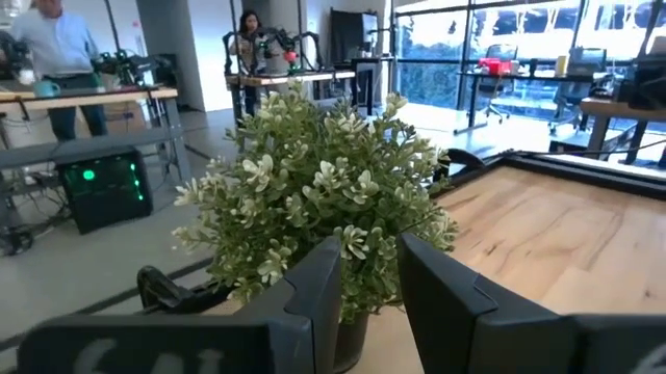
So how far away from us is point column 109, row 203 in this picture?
~229 centimetres.
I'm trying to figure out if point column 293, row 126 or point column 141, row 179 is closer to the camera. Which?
Point column 293, row 126.
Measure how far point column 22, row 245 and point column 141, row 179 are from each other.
~78 centimetres.
